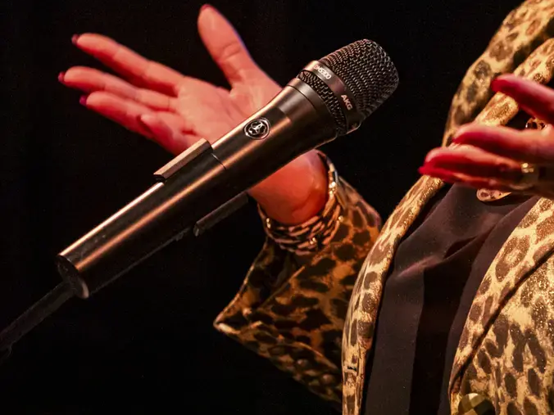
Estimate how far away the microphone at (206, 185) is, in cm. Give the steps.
Edge pixels: (62, 279), (390, 57)
Real size across the line of sight: about 23.4 cm
Apparent size = sqrt((390 - 62)^2 + (279 - 57)^2) = 396 px
Focal length: about 7270 px
Distance from the camera = focal length * real size / apparent size = 7270 * 23.4 / 396 = 429.6 cm
